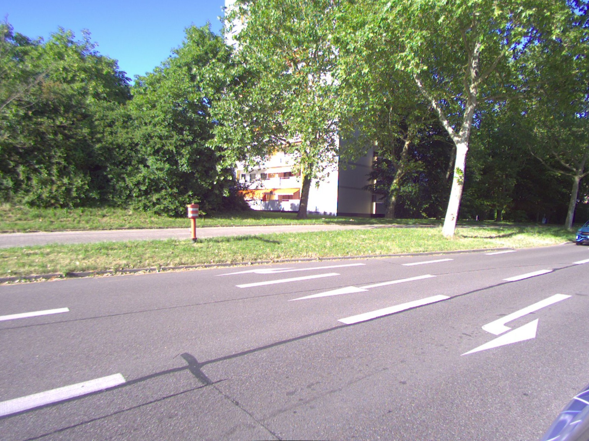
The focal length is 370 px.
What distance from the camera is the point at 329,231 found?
16186mm

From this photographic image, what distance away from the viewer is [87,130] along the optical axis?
17.3 m

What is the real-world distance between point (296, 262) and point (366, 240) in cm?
484

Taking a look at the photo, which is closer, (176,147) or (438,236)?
(438,236)

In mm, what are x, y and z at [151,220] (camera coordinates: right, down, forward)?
(-6640, -2, 16925)

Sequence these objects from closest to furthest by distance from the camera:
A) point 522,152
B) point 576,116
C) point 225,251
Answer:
point 225,251
point 576,116
point 522,152

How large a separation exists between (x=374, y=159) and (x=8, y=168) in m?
31.1

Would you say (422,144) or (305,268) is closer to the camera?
(305,268)

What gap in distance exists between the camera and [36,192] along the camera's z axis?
51.9 feet

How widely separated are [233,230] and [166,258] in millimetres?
6066

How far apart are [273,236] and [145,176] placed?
26.9 ft

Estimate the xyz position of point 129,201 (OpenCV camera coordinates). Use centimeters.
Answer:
(-812, -87, 1788)

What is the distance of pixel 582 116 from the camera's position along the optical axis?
2773 cm

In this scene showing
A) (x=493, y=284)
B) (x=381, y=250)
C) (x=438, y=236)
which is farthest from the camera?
(x=438, y=236)

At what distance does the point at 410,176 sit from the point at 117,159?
29.5 meters

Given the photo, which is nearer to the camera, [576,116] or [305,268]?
[305,268]

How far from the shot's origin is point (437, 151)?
42.9 metres

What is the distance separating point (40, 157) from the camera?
16.3 m

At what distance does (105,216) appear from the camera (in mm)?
16379

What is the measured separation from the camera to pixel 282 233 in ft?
48.6

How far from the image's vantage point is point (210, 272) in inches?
359

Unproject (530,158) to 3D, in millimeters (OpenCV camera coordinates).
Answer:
(27724, -7028, 43120)

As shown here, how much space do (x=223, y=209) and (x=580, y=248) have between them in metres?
18.6
